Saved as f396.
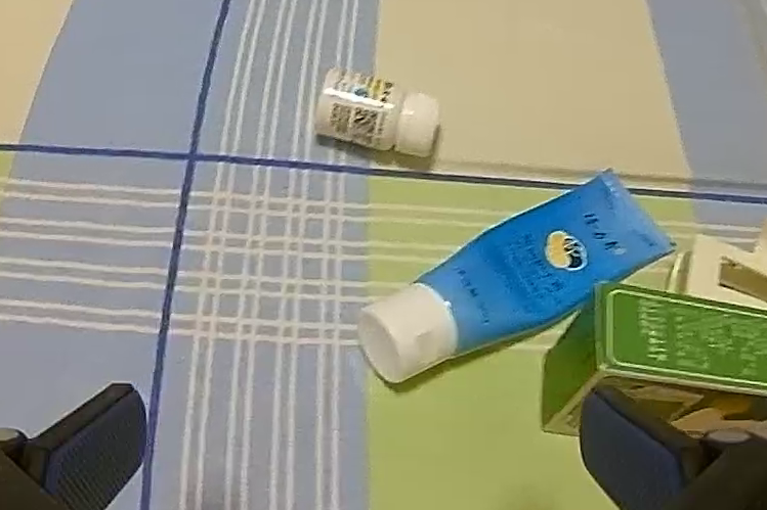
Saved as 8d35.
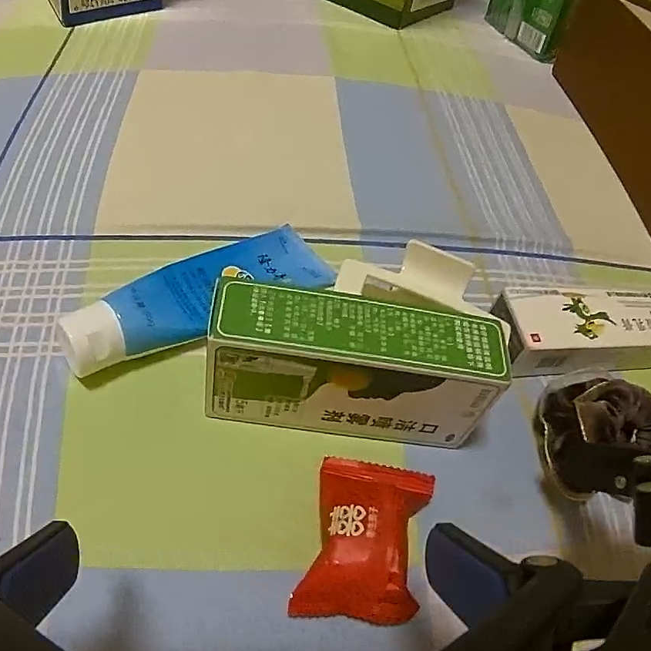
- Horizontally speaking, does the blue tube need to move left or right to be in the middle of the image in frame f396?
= left
